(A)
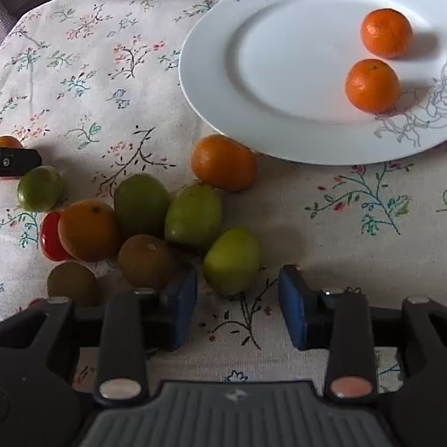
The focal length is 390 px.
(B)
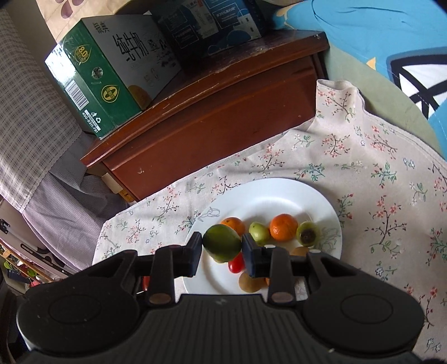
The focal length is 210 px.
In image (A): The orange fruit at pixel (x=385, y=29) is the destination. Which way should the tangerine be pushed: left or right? Right.
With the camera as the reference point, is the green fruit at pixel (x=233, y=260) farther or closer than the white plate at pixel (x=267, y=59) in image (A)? Closer.
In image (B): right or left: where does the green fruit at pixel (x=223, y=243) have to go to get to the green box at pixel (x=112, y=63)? Left.
